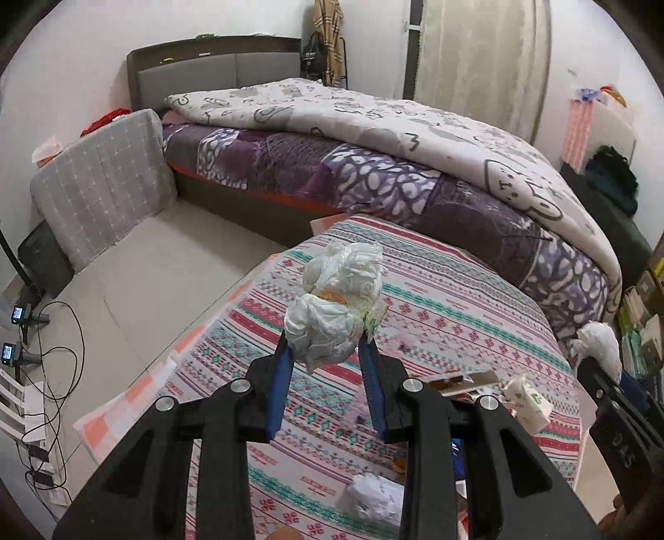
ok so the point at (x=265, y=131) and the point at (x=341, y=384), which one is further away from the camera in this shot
the point at (x=265, y=131)
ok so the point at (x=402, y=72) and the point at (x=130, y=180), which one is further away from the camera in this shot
the point at (x=402, y=72)
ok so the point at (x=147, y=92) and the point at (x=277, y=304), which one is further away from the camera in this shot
the point at (x=147, y=92)
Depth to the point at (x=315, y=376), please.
about 29.2 cm
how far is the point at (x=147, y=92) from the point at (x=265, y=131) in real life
about 94.3 cm
